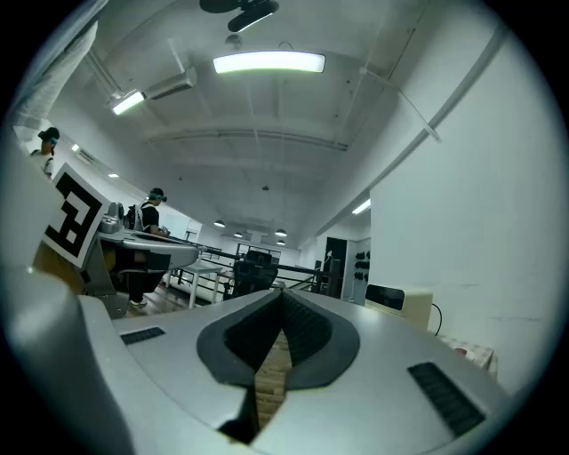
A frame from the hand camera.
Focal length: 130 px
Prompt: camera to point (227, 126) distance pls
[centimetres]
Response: 220.0 cm

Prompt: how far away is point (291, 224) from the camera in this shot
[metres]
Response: 5.717 m

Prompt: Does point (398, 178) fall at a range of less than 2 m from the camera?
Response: Yes

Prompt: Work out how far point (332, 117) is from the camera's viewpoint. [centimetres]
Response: 179.7 cm

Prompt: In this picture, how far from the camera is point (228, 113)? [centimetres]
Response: 193.4 cm

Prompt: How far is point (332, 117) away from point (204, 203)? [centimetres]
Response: 573.6 cm

